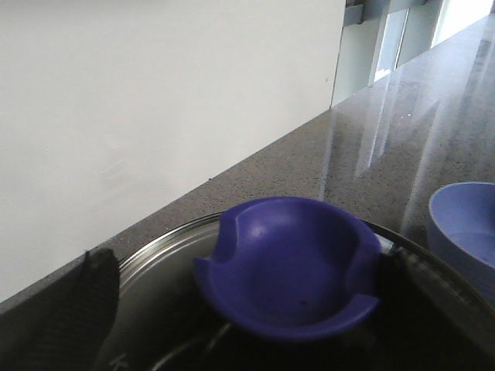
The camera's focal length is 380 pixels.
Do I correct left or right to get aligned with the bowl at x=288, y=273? The bowl at x=288, y=273? right.
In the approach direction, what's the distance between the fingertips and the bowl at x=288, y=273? Looks like 0.8 centimeters.
